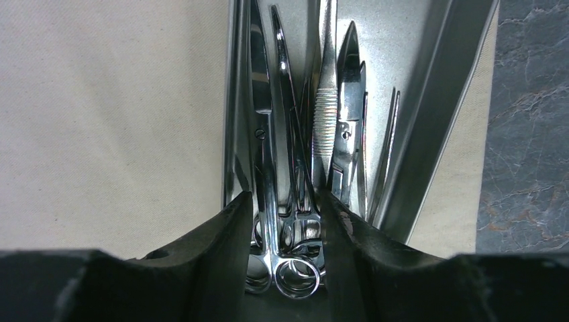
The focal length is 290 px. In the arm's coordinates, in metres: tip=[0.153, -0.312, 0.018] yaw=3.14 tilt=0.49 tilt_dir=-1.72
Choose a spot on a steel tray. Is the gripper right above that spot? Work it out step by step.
Steel tray: at (436, 100)
Where the gripper would land: (284, 193)
Offset right in the picture ≈ 0.072 m
Offset up in the picture ≈ 0.048 m
Picture right, in the arm's axes = (cos(yaw), sin(yaw)) = (cos(3.14), sin(3.14)) = (-1.000, 0.002)
Picture up, in the arm's axes = (-sin(yaw), cos(yaw)) = (-0.002, -1.000)
Move = offset right * picture right + offset up * picture up = 0.072 * (-1.000, 0.002) + 0.048 * (-0.002, -1.000) = (-0.072, -0.048) m
Target = tip + move = (0.153, -0.312) + (-0.072, -0.048) = (0.081, -0.360) m
Length of the move = sqrt((-0.072)^2 + (-0.048)^2) = 0.087 m
Lined up (within 0.02 m)? 0.087 >= 0.02, so no
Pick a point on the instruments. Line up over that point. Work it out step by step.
Instruments: at (268, 147)
Where the gripper would land: (284, 193)
Offset right in the picture ≈ -0.008 m
Offset up in the picture ≈ 0.027 m
Picture right, in the arm's axes = (cos(yaw), sin(yaw)) = (cos(3.14), sin(3.14)) = (-1.000, 0.002)
Picture up, in the arm's axes = (-sin(yaw), cos(yaw)) = (-0.002, -1.000)
Move = offset right * picture right + offset up * picture up = -0.008 * (-1.000, 0.002) + 0.027 * (-0.002, -1.000) = (0.008, -0.027) m
Target = tip + move = (0.153, -0.312) + (0.008, -0.027) = (0.161, -0.339) m
Length of the move = sqrt(0.008^2 + (-0.027)^2) = 0.028 m
Lined up before the move (within 0.02 m)? 0.028 >= 0.02, so no
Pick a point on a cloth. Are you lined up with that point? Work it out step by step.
Cloth: at (100, 121)
Where the gripper would land: (284, 193)
Offset right in the picture ≈ -0.083 m
Offset up in the picture ≈ 0.042 m
Picture right, in the arm's axes = (cos(yaw), sin(yaw)) = (cos(3.14), sin(3.14)) = (-1.000, 0.002)
Picture up, in the arm's axes = (-sin(yaw), cos(yaw)) = (-0.002, -1.000)
Move = offset right * picture right + offset up * picture up = -0.083 * (-1.000, 0.002) + 0.042 * (-0.002, -1.000) = (0.083, -0.042) m
Target = tip + move = (0.153, -0.312) + (0.083, -0.042) = (0.236, -0.354) m
Length of the move = sqrt(0.083^2 + (-0.042)^2) = 0.093 m
Lined up (within 0.02 m)? 0.093 >= 0.02, so no
